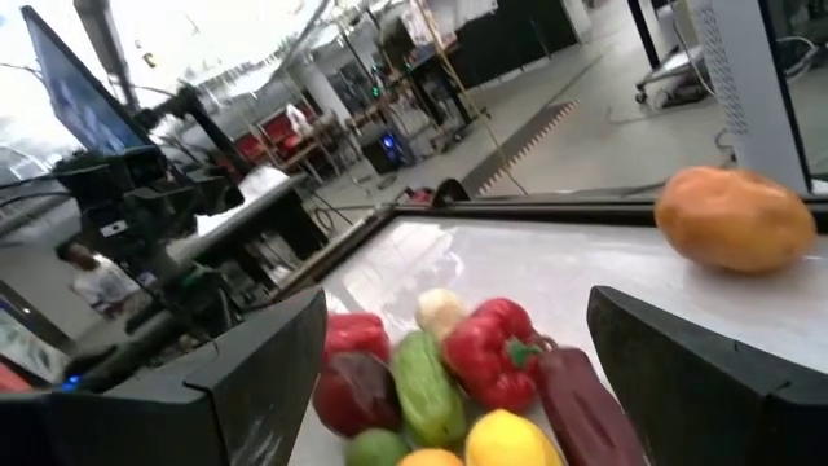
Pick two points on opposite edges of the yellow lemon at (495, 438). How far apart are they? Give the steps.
True size ≈ 4.6 cm
Edge pixels: (467, 438), (547, 438)
Apparent size = 547 - 467 = 80 px
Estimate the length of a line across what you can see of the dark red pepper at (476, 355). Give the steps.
True size ≈ 6.1 cm
Edge pixels: (443, 355), (527, 355)
Apparent size = 527 - 443 = 84 px
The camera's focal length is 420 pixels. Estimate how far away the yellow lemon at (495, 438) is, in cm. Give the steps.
Distance = focal length × true size / apparent size = 420 × 4.6 / 80 = 24.1 cm
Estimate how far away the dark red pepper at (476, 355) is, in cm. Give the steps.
Distance = focal length × true size / apparent size = 420 × 6.1 / 84 = 30.5 cm
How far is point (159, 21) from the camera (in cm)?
425.1
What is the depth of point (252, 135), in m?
4.815
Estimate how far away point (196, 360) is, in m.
0.066
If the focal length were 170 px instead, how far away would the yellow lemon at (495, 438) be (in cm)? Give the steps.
Distance = focal length × true size / apparent size = 170 × 4.6 / 80 = 9.8 cm
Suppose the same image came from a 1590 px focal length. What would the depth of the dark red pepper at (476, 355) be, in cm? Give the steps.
Distance = focal length × true size / apparent size = 1590 × 6.1 / 84 = 115.5 cm
